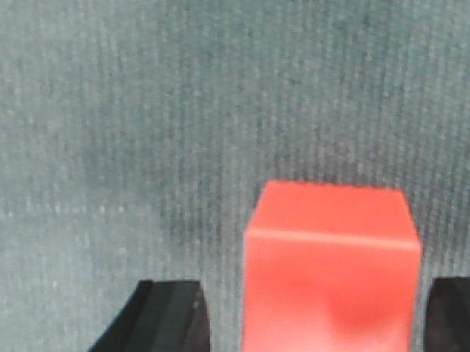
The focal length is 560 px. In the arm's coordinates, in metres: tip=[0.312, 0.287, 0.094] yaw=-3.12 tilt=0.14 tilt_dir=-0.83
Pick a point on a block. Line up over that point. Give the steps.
Block: pixel (331, 302)
Spot straight below the gripper: (310, 300)
Error right in the picture ≈ 0.005 m
Error up in the picture ≈ 0.008 m
Picture right, in the arm's axes = (cos(yaw), sin(yaw)) = (cos(-3.12), sin(-3.12)) = (-1.000, -0.022)
Picture up, in the arm's axes = (-sin(yaw), cos(yaw)) = (0.022, -1.000)
Move = error right × picture right + error up × picture up = 0.005 × (-1.000, -0.022) + 0.008 × (0.022, -1.000) = (-0.005, -0.008) m
New position = tip + move = (0.312, 0.287) + (-0.005, -0.008) = (0.307, 0.279) m
Length of the move = √((-0.005)² + (-0.008)²) = 0.009 m
Lined up already (within 0.02 m)? 0.009 < 0.02, so yes
